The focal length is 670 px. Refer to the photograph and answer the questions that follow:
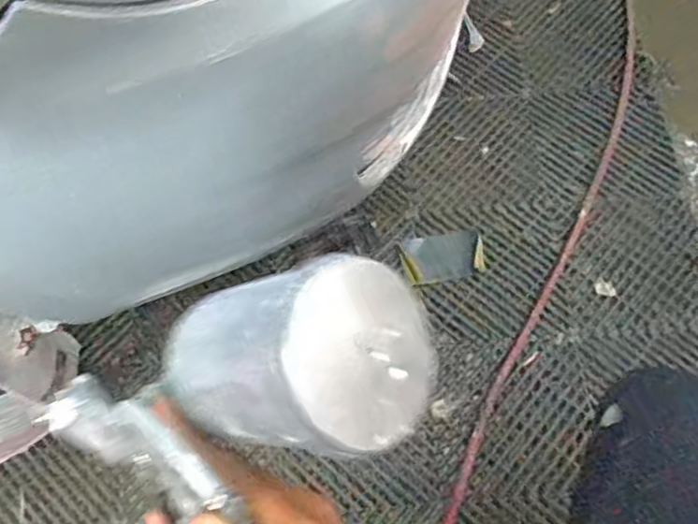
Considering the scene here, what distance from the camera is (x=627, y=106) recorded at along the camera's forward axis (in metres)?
1.035

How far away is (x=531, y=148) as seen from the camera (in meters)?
1.020

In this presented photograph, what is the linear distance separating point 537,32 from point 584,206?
0.328 metres

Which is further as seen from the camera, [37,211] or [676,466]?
[676,466]

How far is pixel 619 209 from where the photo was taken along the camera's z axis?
0.972m

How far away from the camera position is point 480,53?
1.092 meters

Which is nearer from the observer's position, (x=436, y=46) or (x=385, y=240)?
(x=436, y=46)

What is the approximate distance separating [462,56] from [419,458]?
0.632 meters

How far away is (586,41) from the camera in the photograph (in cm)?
109.0

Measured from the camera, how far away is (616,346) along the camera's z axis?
0.900 meters

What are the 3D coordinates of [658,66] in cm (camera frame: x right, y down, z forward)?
(49.4, -31.2, 107.1)

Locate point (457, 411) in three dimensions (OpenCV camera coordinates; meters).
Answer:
(0.141, 0.195, 0.875)

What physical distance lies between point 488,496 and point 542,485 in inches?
2.72

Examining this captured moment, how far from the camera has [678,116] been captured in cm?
106.8

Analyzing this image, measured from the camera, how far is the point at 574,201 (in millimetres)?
987

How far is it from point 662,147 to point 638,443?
0.455 meters

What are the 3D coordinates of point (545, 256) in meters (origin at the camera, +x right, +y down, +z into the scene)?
(0.281, -0.007, 0.956)

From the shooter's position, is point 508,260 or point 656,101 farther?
point 656,101

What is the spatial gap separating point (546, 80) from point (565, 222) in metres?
0.250

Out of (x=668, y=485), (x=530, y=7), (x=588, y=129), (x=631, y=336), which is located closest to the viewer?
(x=668, y=485)

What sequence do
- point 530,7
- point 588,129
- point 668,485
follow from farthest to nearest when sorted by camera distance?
point 530,7 → point 588,129 → point 668,485

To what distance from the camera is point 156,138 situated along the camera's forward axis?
519 millimetres

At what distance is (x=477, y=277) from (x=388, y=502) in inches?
12.83
